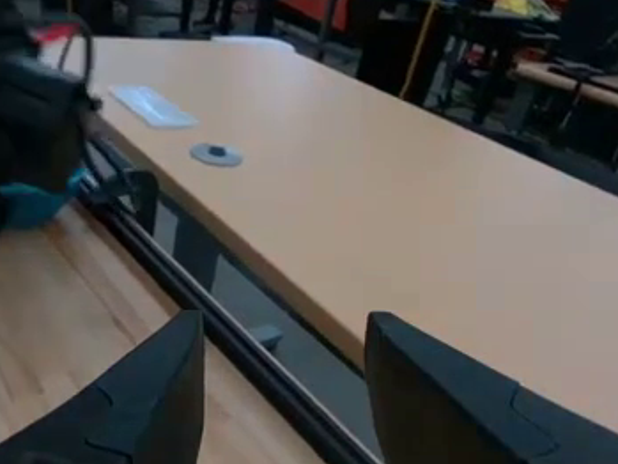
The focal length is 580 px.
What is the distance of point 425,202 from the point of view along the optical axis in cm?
82.8

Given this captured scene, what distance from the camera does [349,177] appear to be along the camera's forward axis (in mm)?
839

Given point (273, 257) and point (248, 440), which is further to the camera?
point (273, 257)

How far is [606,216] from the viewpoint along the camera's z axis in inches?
37.29

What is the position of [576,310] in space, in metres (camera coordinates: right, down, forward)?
(0.284, 0.085, 0.665)

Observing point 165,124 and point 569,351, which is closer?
point 569,351

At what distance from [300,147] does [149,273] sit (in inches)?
15.59

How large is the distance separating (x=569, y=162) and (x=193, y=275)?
2.152 meters

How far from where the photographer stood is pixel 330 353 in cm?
54.2

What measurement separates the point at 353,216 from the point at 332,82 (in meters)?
0.657

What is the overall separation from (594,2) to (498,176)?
8.346 feet

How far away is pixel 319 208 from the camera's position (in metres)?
0.728

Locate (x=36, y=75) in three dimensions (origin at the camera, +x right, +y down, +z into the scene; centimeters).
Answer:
(-18.2, -10.5, 36.1)

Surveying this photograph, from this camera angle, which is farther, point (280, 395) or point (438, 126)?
point (438, 126)

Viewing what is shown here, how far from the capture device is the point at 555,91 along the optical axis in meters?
2.442

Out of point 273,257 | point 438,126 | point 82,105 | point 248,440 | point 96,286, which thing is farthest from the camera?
point 438,126

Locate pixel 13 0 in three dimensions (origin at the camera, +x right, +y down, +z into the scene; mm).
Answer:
(-205, -161, 374)

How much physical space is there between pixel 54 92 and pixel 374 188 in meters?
0.533

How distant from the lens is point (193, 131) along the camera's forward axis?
85.8cm

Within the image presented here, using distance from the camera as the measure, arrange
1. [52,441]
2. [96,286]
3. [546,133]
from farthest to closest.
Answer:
[546,133] > [96,286] > [52,441]

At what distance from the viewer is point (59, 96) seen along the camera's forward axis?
0.363 metres

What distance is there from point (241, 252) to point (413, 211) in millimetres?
276

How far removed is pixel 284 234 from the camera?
25.49 inches
